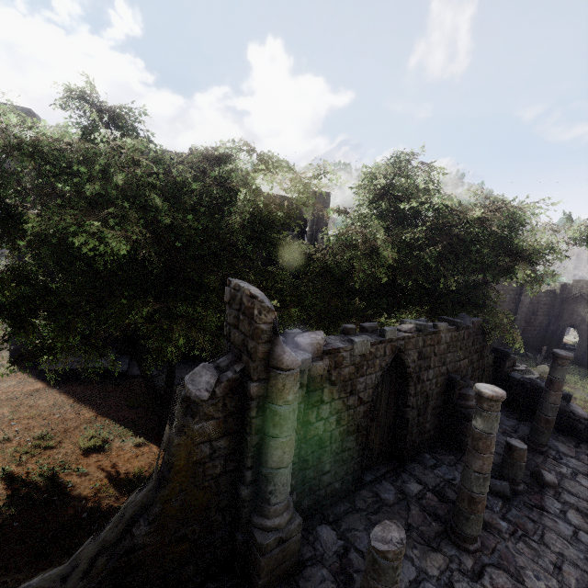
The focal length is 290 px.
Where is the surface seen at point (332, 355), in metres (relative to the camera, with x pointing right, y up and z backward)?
(0.88, -1.41, -6.77)

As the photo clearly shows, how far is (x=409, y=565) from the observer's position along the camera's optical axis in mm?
6598

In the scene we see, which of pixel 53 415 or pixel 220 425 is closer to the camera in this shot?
pixel 220 425

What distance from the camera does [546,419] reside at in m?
11.2

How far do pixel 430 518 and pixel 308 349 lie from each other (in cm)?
605

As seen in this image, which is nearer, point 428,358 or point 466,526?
point 466,526

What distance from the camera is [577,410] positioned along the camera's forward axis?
12.7m

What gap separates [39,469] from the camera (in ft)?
29.8

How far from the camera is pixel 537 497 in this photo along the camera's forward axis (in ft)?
29.9

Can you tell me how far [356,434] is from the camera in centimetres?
801

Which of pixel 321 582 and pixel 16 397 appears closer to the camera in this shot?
pixel 321 582

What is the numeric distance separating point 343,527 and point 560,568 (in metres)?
5.06

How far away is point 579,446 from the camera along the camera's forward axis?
1202 cm

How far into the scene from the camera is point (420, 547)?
7027 mm

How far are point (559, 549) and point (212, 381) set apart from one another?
9.70m

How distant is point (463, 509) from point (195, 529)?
20.2 feet

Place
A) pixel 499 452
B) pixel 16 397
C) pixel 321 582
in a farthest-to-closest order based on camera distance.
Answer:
1. pixel 16 397
2. pixel 499 452
3. pixel 321 582

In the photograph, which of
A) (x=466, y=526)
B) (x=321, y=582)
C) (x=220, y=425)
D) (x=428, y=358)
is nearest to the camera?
(x=220, y=425)

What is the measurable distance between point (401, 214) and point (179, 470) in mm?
11827

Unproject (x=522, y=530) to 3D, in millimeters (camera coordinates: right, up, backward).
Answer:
(6049, -6268, -7789)

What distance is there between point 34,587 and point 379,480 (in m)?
8.07

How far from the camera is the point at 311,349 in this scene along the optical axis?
6297 mm

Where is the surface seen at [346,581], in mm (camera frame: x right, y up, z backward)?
(1109, -6027, -6172)
